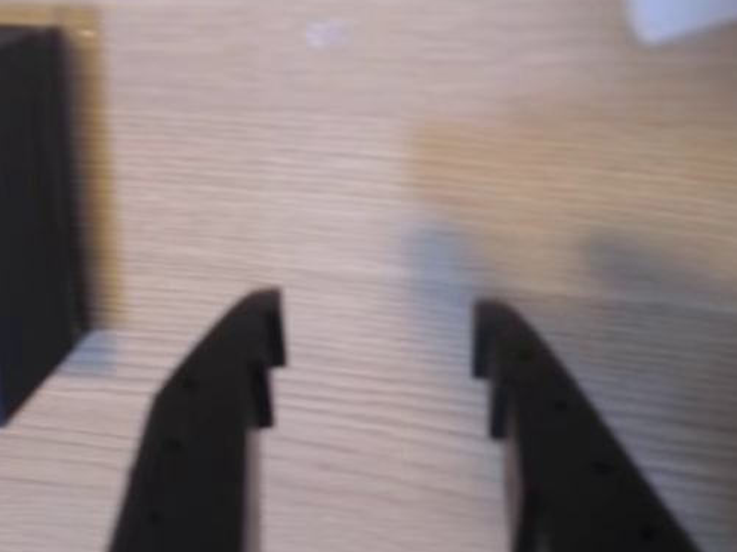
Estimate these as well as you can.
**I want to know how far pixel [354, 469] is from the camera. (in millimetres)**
Roughly 197 millimetres from the viewpoint.

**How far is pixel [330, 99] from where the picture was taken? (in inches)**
About 6.2 inches from the camera.

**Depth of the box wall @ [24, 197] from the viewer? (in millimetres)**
Roughly 150 millimetres from the viewpoint.

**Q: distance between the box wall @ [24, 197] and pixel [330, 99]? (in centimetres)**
About 8.1 centimetres apart.

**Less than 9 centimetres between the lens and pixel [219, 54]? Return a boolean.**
False

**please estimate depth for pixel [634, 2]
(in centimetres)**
I'd estimate 14.7 centimetres.

